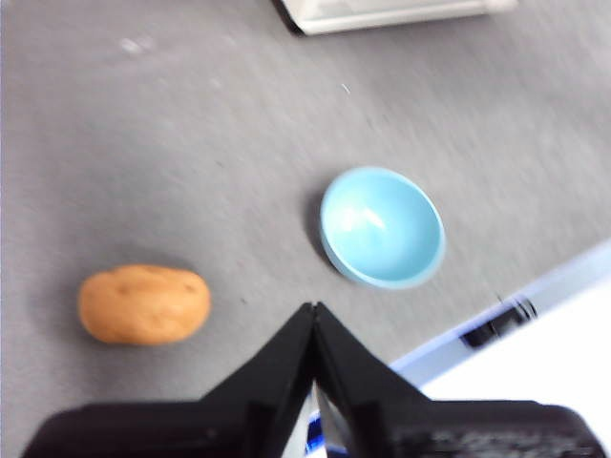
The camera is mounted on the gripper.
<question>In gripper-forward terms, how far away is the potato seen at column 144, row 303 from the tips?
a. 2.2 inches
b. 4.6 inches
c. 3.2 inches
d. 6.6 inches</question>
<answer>d. 6.6 inches</answer>
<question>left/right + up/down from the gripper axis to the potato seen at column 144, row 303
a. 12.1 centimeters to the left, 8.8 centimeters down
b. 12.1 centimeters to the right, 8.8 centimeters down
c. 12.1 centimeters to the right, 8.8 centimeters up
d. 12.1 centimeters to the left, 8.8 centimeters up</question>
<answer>a. 12.1 centimeters to the left, 8.8 centimeters down</answer>
